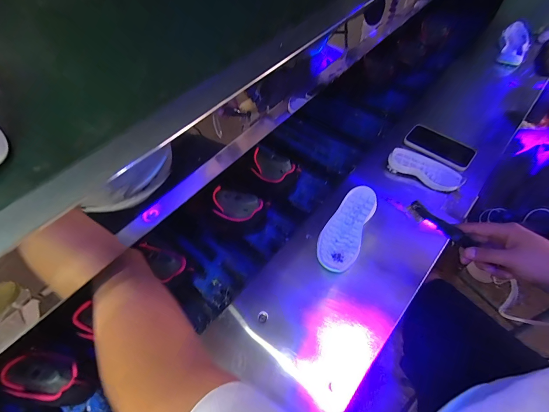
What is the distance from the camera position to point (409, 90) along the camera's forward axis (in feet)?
2.966

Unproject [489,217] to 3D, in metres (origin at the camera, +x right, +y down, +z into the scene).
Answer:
(0.388, 0.022, 0.508)

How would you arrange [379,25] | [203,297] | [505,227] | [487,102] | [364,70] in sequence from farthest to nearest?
1. [379,25]
2. [487,102]
3. [364,70]
4. [203,297]
5. [505,227]

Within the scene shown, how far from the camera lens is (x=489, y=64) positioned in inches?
34.74

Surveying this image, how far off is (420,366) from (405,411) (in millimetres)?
563

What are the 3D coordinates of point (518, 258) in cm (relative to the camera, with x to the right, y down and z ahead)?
(33.7, 7.2, 38.9)

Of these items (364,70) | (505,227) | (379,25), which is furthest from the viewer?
(379,25)

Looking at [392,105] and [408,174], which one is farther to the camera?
[392,105]

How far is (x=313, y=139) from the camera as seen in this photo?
2.646 feet

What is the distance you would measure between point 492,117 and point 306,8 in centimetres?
74.8

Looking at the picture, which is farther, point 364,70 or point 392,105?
point 392,105

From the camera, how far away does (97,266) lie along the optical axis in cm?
29.4

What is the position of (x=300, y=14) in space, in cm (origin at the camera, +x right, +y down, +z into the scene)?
(10.0, -72.8, 107.0)

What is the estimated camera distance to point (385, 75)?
2.748 ft

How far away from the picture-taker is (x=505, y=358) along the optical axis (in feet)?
1.821

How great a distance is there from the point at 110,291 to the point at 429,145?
0.790 meters

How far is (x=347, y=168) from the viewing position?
723 millimetres

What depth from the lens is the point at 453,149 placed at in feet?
2.365

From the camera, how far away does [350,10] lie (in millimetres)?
989

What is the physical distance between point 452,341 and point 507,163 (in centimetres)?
57.6

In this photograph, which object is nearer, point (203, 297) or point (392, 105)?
point (203, 297)

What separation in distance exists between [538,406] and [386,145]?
0.626m

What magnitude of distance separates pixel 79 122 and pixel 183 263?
305 mm
